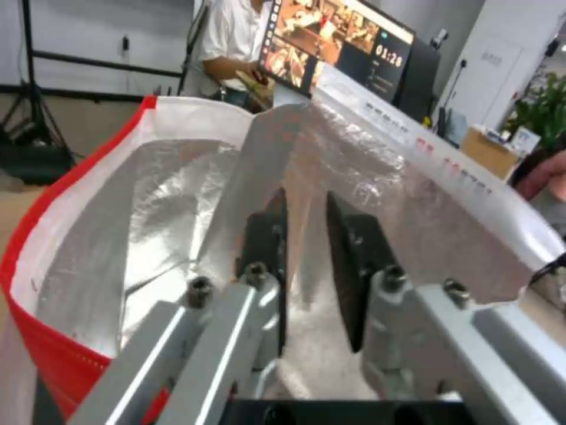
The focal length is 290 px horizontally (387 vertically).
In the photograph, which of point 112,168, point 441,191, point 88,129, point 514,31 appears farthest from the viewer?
point 514,31

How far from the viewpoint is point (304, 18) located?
1226mm

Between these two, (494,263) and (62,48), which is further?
(62,48)

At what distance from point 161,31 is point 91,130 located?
0.98 m

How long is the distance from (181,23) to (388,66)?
2285 mm

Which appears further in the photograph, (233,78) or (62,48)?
(62,48)

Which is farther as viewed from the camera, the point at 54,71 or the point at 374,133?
the point at 54,71

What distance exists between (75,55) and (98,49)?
0.17m

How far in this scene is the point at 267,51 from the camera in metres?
1.22

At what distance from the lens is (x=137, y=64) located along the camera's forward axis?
265.1 cm

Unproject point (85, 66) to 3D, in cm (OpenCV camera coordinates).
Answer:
(-166.8, -93.4, 239.0)

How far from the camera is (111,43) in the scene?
243.9 centimetres

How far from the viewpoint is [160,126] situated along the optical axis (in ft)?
0.73

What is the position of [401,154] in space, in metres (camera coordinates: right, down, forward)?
(0.118, -0.045, 0.288)

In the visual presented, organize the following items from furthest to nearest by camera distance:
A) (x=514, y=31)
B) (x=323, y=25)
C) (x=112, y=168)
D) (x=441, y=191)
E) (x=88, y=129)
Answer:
(x=514, y=31)
(x=88, y=129)
(x=323, y=25)
(x=441, y=191)
(x=112, y=168)

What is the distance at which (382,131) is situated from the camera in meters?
0.29

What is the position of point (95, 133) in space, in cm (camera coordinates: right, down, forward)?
(-146.8, -47.5, 222.8)

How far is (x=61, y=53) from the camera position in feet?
7.36

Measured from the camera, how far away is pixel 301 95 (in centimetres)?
127.1

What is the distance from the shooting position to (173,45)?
280.0 cm

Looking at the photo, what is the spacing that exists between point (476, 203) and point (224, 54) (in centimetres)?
172.0

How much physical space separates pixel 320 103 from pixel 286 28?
1.05 meters
